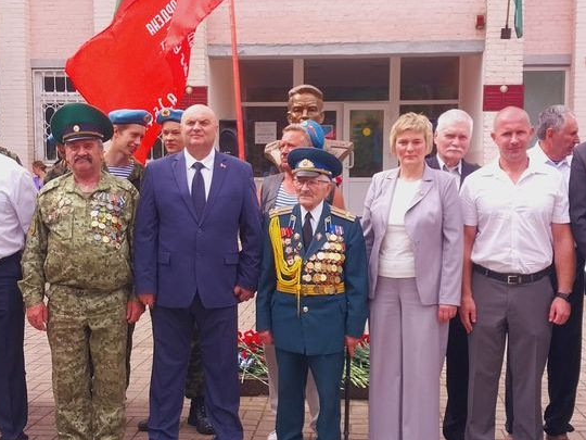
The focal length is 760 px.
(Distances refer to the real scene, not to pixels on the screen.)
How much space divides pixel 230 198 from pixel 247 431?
5.51 feet

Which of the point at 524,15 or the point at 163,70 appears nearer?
the point at 163,70

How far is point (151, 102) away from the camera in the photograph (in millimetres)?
6004

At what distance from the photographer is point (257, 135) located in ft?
42.7

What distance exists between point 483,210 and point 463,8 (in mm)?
7857

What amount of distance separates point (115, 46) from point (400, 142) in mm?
2746

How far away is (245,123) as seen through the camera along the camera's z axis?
13032 millimetres

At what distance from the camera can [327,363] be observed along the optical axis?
14.0 feet

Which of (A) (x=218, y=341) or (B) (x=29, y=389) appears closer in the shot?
(A) (x=218, y=341)

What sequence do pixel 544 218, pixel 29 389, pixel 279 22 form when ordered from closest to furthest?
pixel 544 218, pixel 29 389, pixel 279 22

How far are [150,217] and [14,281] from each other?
0.96 m

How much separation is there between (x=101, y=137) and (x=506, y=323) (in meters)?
2.54

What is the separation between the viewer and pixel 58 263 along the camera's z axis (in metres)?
4.29

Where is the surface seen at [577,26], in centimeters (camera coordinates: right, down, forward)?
(427, -290, 1145)

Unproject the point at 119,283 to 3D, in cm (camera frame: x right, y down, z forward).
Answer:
(-101, 37, 441)

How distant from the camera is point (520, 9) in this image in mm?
10422

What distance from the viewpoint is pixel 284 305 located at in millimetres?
4281

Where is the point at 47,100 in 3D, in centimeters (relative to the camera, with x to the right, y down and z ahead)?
(-399, -194, 1209)

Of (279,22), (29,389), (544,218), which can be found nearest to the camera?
(544,218)

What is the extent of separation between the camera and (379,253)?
429 centimetres

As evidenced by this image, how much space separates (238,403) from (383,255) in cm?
124

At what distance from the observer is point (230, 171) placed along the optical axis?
445 centimetres

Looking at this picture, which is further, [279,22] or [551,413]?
[279,22]
